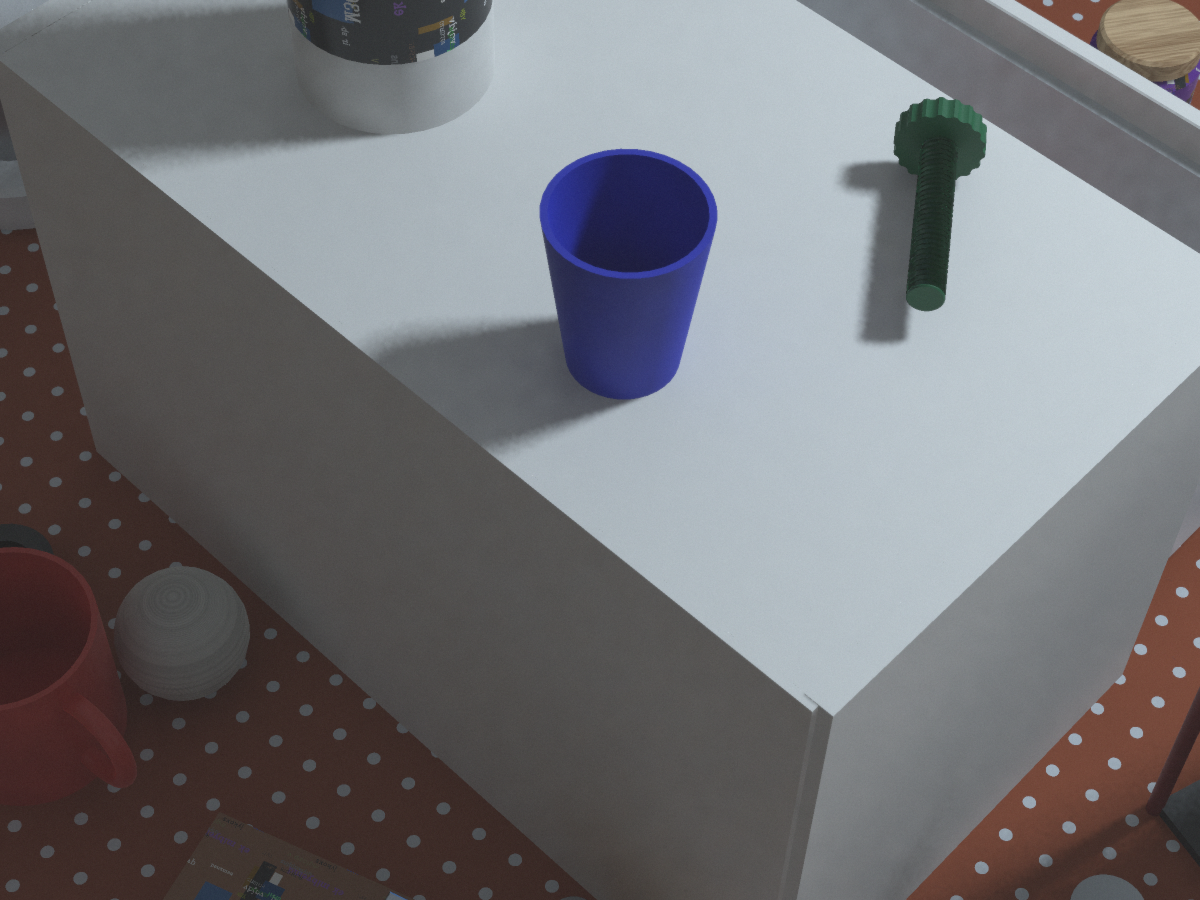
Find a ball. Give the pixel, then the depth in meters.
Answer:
(181,633), 1.058 meters

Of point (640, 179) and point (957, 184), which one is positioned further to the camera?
point (957, 184)

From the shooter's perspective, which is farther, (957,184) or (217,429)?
(217,429)

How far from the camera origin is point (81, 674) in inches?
40.05

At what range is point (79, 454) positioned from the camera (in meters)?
1.20

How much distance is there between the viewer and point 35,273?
1278 millimetres

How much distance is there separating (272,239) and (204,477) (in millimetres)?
227

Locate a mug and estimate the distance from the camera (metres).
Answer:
(71, 708), 1.013 metres

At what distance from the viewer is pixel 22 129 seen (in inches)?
39.09

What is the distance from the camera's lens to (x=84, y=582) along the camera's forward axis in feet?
3.41

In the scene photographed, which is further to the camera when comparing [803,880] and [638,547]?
[803,880]

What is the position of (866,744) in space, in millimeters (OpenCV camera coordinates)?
(100, 111, 824)

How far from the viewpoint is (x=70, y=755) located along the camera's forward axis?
3.440 feet

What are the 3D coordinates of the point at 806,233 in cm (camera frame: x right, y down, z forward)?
(8.6, -9.0, 90.9)

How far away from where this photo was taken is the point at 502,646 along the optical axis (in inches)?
37.07

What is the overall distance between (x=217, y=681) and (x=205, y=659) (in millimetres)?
18

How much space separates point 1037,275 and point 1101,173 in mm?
364

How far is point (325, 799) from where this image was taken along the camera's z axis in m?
1.07

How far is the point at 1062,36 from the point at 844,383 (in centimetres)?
43.9
